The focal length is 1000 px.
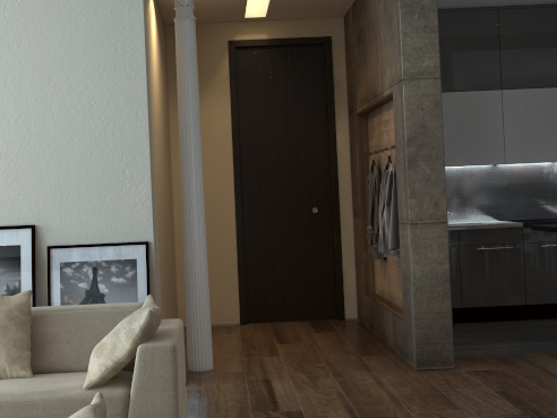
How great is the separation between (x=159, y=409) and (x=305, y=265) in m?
5.35

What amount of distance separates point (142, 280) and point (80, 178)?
0.82 meters

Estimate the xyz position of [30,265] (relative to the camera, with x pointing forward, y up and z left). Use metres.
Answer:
(6.83, -0.39, 1.71)

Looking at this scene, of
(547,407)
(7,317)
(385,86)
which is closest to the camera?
(7,317)

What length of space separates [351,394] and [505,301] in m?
3.50

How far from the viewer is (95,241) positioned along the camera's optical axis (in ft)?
22.7

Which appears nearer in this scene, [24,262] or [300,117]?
[24,262]

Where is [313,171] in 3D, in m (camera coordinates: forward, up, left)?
(10.03, 0.37, -0.34)

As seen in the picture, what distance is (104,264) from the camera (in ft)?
22.6

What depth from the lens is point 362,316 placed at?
9.62m

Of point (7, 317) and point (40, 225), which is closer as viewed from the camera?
point (7, 317)

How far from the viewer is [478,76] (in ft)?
32.1

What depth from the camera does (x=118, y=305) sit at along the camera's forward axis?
5.55 metres

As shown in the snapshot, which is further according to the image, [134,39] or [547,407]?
[134,39]

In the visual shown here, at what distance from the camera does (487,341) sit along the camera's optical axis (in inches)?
326

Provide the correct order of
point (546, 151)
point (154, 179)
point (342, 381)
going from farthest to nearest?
point (546, 151), point (154, 179), point (342, 381)

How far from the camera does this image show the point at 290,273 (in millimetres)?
10026

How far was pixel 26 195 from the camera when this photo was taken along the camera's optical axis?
689 cm

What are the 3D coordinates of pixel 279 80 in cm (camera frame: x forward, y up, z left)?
(1000, 128, 0)

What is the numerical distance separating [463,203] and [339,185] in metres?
1.29

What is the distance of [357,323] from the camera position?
31.9ft

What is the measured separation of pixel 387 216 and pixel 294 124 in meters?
2.45

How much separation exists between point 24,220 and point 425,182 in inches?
110
